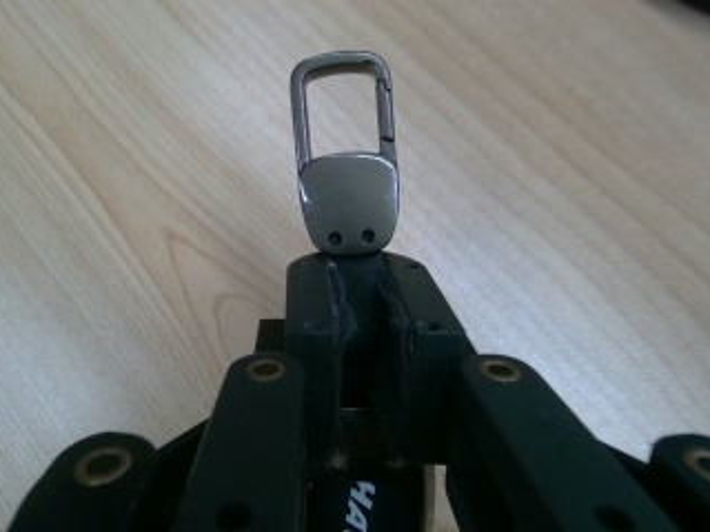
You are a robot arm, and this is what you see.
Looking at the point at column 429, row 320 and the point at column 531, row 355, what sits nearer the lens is the point at column 429, row 320.
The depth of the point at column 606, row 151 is 17.6 cm.
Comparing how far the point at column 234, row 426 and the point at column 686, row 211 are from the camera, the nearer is the point at column 234, row 426.
